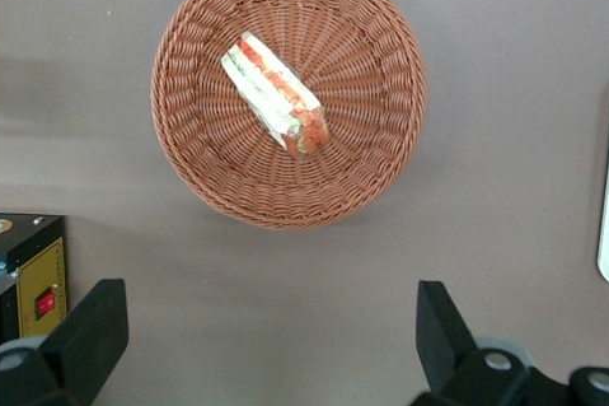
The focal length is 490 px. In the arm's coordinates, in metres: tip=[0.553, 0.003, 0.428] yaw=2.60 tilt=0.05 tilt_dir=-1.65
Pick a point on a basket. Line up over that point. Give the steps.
Basket: at (387, 35)
Where the gripper would land: (304, 144)
Error right in the picture: about 0.089 m
Error up in the picture: about 0.107 m
Picture right, in the arm's axes = (cos(yaw), sin(yaw)) = (cos(2.60), sin(2.60)) = (-0.857, 0.516)
Picture up, in the arm's axes = (-sin(yaw), cos(yaw)) = (-0.516, -0.857)
Move = error right * picture right + error up * picture up = 0.089 * (-0.857, 0.516) + 0.107 * (-0.516, -0.857) = (-0.131, -0.046) m
Goal = tip + move = (0.553, 0.003) + (-0.131, -0.046) = (0.422, -0.043) m
Distance to move = sqrt((-0.131)^2 + (-0.046)^2) = 0.139 m
Lined up to begin with (within 0.02 m)? 0.139 >= 0.02, so no
